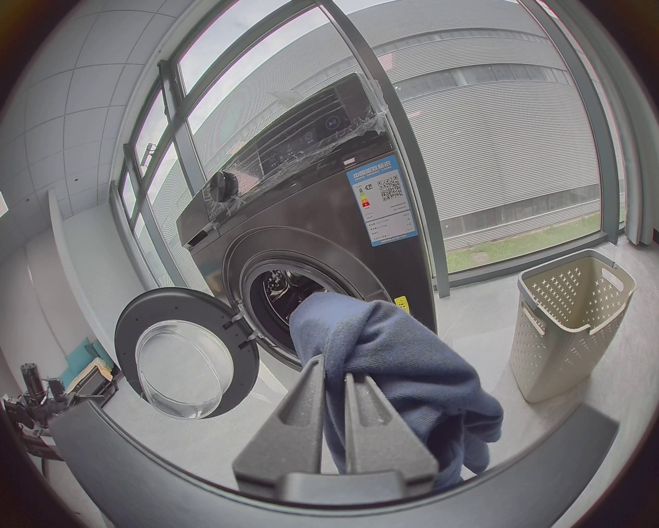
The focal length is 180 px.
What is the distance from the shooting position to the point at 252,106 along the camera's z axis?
0.875m

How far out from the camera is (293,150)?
0.222m

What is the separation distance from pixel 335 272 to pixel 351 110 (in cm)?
24.4

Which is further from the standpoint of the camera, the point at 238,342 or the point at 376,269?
the point at 238,342

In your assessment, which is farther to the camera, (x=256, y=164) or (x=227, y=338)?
(x=227, y=338)

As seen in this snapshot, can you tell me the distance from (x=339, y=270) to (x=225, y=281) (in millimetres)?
333

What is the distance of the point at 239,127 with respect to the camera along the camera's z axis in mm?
969

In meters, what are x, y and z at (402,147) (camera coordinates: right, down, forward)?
(0.323, -0.516, 0.676)

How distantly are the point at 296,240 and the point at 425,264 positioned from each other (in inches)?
8.28

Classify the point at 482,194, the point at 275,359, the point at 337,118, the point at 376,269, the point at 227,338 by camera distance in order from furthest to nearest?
the point at 482,194, the point at 275,359, the point at 227,338, the point at 376,269, the point at 337,118

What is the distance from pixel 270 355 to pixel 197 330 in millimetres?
248

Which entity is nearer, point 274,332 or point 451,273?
point 274,332

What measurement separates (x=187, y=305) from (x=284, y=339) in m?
0.291

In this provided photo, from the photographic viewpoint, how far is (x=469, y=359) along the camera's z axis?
0.527 meters

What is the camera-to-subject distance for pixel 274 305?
0.547 meters

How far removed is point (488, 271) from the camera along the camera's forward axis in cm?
83.0

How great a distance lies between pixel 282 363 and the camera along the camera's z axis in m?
0.536

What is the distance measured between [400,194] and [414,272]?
0.380ft

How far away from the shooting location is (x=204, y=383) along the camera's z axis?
378 mm

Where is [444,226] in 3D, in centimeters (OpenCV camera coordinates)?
(64.5, -20.7, 89.0)

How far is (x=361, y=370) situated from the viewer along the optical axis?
72 millimetres

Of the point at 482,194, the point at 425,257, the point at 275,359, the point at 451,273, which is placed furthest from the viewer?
the point at 451,273

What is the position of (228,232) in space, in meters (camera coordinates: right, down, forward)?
(-0.215, -0.066, 0.346)
